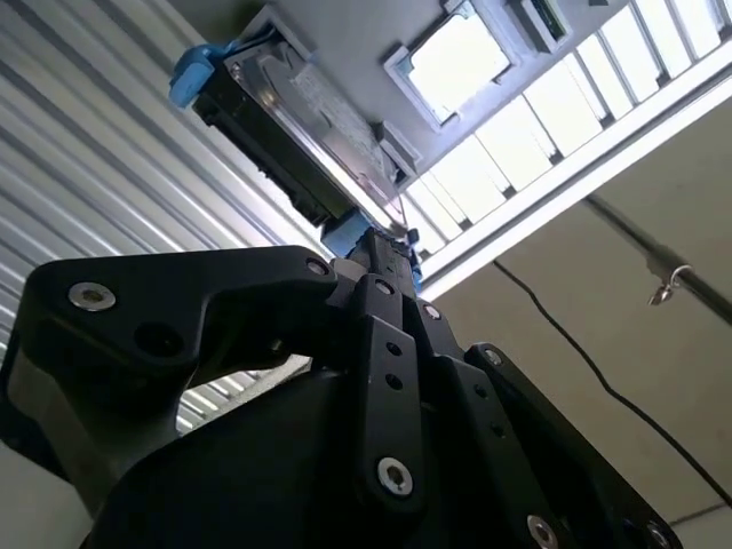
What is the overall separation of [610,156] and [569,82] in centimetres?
6.3

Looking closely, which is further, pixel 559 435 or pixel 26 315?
pixel 559 435

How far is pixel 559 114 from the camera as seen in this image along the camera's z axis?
0.30 m

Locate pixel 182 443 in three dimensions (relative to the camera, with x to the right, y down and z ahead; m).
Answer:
(-0.026, 0.025, 0.064)

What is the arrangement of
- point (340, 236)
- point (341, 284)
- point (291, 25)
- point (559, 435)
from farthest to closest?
point (291, 25), point (340, 236), point (341, 284), point (559, 435)

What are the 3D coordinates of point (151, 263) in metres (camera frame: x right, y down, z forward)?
(-0.040, -0.002, 0.085)

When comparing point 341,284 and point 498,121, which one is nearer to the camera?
point 341,284

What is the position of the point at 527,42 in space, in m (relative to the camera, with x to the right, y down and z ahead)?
(0.098, -0.138, 0.270)

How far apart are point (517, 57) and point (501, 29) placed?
19mm

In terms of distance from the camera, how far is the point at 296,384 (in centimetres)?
8.5

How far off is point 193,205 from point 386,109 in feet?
0.52

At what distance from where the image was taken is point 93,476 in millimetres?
63

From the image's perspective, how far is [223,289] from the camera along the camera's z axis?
0.09 meters

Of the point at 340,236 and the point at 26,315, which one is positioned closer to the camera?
the point at 26,315

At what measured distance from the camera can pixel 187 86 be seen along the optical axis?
0.469 feet

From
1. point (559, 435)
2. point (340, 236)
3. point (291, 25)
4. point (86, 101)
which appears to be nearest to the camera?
point (559, 435)

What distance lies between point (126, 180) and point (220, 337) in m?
0.28

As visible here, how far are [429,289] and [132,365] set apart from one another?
1.073 ft

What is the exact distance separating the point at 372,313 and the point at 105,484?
0.203ft

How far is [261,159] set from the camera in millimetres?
163

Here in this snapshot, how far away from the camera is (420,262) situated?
0.36 meters

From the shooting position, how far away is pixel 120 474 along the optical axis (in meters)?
0.06

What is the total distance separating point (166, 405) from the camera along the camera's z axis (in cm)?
7.2
